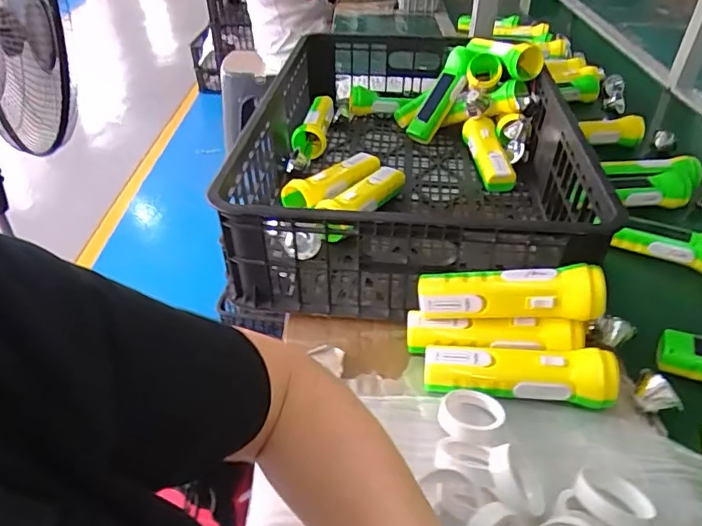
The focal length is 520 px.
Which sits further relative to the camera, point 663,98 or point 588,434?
point 663,98

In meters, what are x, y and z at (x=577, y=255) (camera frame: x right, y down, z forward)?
(0.201, -0.007, 0.467)

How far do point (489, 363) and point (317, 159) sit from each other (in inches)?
16.43

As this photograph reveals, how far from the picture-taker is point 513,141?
0.724m

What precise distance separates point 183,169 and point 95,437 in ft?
5.788

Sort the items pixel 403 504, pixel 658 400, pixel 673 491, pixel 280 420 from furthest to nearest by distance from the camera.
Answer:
pixel 658 400 → pixel 673 491 → pixel 280 420 → pixel 403 504

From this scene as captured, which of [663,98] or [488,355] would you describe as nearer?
[488,355]

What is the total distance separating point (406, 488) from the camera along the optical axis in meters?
0.300

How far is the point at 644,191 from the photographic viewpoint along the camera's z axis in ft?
2.151

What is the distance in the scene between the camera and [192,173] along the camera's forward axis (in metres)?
1.835

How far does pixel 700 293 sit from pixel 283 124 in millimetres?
551

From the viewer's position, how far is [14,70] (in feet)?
2.356

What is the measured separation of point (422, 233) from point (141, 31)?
230.9 centimetres

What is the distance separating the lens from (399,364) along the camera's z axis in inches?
20.01

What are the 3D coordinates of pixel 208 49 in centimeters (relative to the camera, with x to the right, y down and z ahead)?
(-43.3, -64.7, 159.2)

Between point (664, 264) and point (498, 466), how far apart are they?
369mm

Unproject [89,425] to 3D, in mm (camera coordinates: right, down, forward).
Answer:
(-100, 62, 201)

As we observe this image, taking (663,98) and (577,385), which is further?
(663,98)

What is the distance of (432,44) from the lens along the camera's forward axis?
750 millimetres

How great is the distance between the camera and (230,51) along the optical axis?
1430mm

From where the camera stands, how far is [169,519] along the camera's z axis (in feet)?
0.785

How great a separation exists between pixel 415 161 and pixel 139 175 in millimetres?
1440

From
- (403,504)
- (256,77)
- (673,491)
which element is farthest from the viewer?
(256,77)
